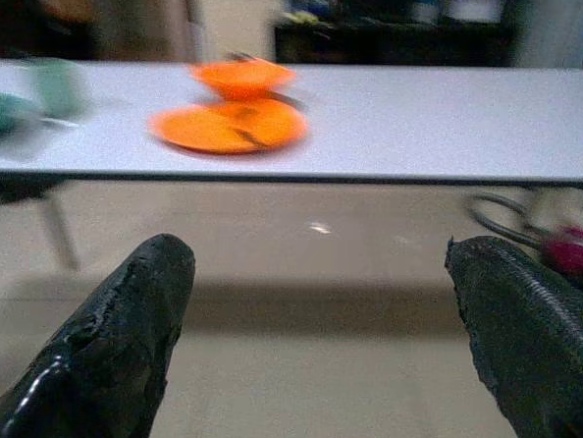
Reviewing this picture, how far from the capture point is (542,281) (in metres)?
0.071

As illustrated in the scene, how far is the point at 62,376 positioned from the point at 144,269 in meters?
0.025

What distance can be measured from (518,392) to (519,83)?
97.2cm

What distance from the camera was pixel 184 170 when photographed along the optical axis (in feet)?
1.513

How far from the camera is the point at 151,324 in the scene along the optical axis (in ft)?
0.245

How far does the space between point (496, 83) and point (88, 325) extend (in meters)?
0.983

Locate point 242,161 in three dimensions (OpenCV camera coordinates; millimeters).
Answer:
(-59, -69, 482)

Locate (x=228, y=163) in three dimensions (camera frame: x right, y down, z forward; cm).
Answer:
(-7.5, -6.6, 47.7)

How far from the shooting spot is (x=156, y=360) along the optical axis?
0.246 feet

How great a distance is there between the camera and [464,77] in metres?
0.907

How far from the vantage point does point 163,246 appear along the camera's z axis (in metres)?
0.089

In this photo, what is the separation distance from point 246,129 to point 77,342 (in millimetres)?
533

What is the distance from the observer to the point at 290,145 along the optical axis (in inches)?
20.68

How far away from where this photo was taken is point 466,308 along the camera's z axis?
9.1 centimetres

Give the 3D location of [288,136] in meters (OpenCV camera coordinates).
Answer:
(-0.005, -0.114, 0.550)

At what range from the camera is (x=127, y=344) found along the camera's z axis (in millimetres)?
66
